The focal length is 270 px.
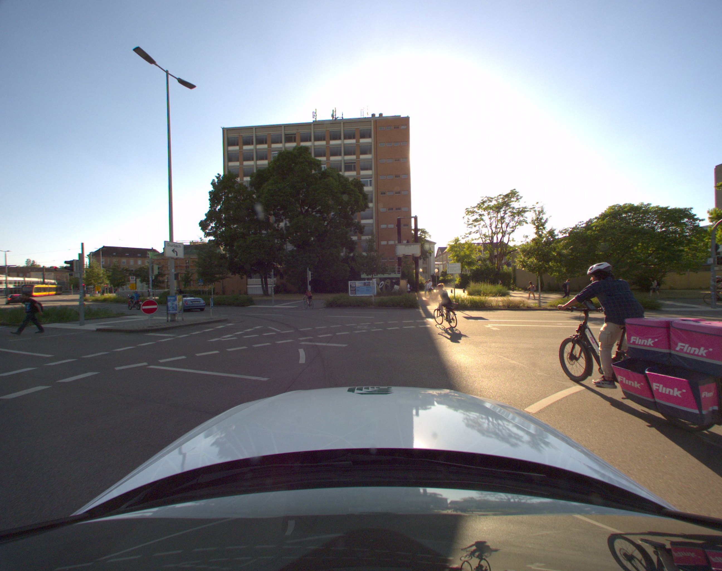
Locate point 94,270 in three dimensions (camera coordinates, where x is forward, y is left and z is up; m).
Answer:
(46.63, 46.98, 2.33)

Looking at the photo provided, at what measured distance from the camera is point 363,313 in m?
17.4

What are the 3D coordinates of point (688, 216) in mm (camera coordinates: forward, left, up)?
(19133, -22808, 4714)

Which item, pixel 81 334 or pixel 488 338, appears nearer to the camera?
pixel 488 338

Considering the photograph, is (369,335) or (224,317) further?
(224,317)

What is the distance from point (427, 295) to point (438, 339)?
929 inches

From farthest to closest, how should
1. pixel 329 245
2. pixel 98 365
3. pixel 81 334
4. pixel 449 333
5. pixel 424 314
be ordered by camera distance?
pixel 329 245 → pixel 424 314 → pixel 81 334 → pixel 449 333 → pixel 98 365

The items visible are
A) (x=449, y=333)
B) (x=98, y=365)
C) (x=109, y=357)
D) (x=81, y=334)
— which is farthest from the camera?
(x=81, y=334)

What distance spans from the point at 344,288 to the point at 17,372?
35144 millimetres

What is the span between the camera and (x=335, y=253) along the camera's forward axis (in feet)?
111

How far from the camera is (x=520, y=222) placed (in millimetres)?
46643

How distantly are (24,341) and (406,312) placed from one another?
16.5 metres

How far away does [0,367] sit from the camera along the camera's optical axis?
591cm

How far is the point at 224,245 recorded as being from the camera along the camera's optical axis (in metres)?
35.7

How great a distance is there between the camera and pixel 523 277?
39.0m

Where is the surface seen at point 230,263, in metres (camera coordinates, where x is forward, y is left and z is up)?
(34.27, 17.19, 2.49)

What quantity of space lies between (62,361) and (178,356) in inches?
98.3

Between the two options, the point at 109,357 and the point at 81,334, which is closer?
the point at 109,357

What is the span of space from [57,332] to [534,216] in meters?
26.6

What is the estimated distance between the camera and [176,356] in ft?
21.4

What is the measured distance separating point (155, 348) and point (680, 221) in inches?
1233

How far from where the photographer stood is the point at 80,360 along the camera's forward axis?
20.8 feet

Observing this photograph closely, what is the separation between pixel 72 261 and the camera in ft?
42.1
